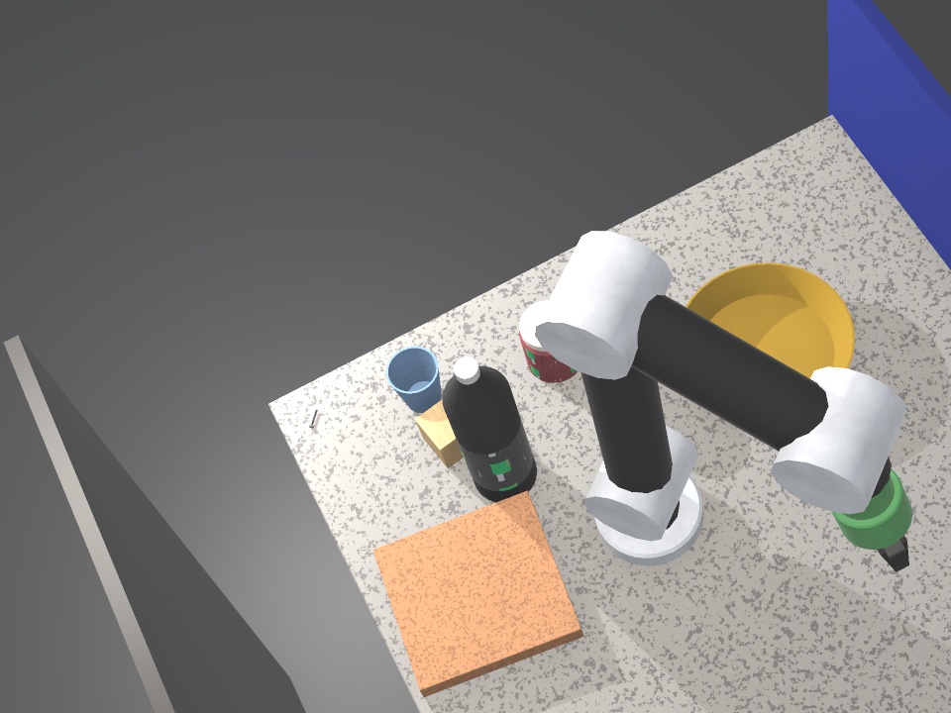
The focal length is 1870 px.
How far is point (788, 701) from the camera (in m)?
2.327
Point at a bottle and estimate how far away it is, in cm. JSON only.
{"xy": [488, 431], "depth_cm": 233.1}
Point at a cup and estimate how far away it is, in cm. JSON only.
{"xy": [415, 377], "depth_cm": 261.7}
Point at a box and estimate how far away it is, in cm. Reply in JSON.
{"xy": [476, 594], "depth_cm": 243.3}
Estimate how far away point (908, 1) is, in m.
3.926
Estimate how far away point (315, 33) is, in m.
4.157
